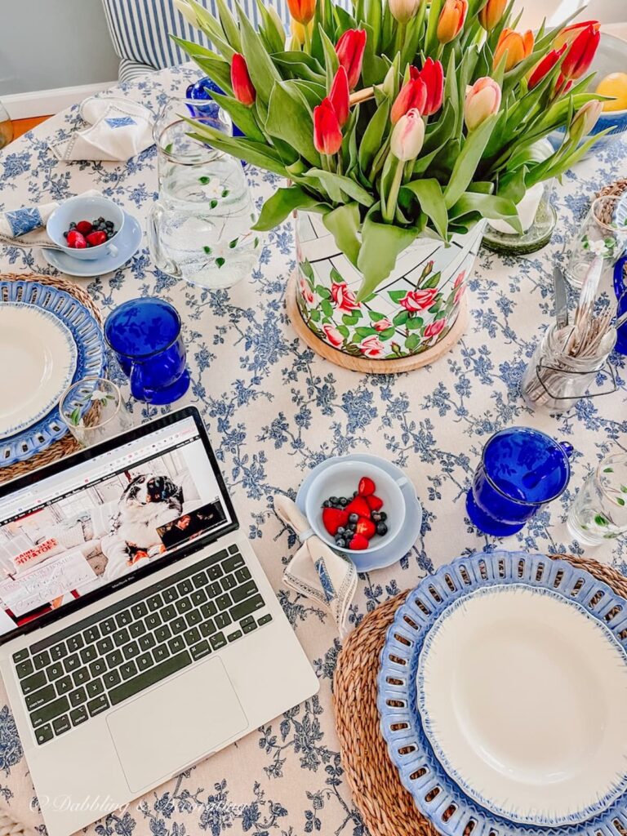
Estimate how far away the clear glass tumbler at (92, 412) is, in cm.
81.4
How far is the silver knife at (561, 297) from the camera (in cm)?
98.8
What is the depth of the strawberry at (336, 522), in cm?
78.6
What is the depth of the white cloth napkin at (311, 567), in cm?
75.3
